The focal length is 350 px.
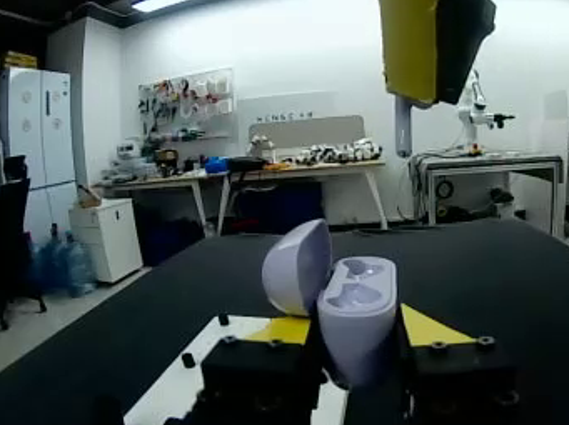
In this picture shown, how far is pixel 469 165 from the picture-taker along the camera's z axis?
79.50 inches

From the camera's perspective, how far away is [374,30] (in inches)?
110.54

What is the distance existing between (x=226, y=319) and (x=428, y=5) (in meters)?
0.352

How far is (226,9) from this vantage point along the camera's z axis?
10.298 feet

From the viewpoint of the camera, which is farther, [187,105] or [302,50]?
[187,105]

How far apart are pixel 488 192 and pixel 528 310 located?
296.1cm

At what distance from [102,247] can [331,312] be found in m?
2.789

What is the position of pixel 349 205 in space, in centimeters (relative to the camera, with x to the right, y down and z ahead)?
(58.3, -5.9, 313.5)

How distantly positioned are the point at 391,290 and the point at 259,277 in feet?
1.411

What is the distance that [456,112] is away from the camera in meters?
2.676

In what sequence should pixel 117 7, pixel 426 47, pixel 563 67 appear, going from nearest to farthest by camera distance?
1. pixel 426 47
2. pixel 563 67
3. pixel 117 7

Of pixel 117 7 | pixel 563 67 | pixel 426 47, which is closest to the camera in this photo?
pixel 426 47

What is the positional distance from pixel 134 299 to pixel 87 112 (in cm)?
342.9

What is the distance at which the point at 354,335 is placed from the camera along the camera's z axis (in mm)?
92

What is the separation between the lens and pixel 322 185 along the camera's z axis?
3.095m

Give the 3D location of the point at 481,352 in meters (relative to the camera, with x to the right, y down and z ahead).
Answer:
(0.043, 0.034, 0.067)

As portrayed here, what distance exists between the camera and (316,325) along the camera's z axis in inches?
4.08

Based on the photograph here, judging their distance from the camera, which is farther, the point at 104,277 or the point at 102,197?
the point at 102,197

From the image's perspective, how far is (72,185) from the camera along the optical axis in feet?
10.103

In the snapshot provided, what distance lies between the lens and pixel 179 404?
24.2 cm

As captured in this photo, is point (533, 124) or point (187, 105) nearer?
point (533, 124)

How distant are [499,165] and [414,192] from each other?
842 mm

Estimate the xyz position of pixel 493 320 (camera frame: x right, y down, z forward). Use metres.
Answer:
(0.203, 0.116, 0.299)
